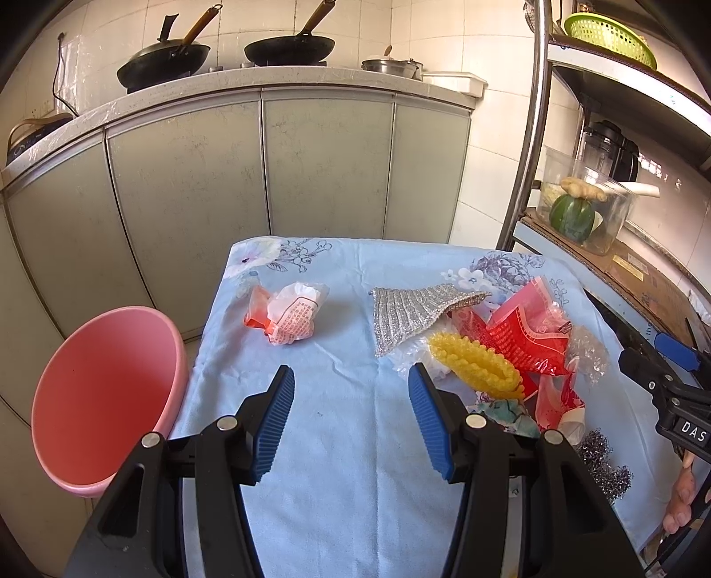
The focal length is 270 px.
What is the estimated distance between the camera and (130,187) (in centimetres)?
44.4

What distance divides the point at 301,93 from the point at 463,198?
2.508 ft

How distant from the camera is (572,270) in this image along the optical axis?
0.356 meters

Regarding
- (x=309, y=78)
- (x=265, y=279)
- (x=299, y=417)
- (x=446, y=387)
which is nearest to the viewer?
(x=299, y=417)

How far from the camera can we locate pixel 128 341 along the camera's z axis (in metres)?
0.253

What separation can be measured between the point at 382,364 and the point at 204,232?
24.44 inches

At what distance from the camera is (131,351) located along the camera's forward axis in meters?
0.260

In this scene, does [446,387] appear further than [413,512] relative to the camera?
Yes

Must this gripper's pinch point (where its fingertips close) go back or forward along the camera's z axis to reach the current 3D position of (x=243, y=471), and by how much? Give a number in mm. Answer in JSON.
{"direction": "back", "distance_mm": 69}

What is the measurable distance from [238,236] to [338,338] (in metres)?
0.571

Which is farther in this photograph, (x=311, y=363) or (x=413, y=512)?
(x=311, y=363)

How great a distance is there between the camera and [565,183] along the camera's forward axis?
35.5 centimetres

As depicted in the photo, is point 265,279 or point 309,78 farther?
point 309,78

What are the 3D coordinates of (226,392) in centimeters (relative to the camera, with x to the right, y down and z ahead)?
(-10.1, 7.2, 19.3)

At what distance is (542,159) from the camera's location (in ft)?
1.303

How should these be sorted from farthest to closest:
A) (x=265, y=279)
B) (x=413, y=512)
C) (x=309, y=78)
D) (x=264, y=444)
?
(x=309, y=78) → (x=265, y=279) → (x=413, y=512) → (x=264, y=444)

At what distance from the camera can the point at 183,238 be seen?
0.601 meters

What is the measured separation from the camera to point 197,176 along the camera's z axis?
532mm

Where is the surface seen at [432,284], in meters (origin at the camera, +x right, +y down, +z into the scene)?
(0.095, -0.021, 0.322)

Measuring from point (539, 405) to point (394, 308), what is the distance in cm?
14.5

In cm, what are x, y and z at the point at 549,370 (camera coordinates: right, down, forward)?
(15.3, 5.3, 16.9)

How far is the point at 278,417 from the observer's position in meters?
0.093

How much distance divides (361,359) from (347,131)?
2.213 feet

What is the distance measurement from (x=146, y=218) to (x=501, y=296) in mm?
753

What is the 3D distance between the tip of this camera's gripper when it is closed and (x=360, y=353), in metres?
0.107

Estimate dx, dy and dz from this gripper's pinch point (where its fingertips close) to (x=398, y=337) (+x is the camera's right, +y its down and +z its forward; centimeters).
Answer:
(3.1, -1.1, 5.4)

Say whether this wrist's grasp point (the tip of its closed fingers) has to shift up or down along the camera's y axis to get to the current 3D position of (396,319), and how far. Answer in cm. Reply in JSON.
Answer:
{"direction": "up", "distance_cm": 2.2}
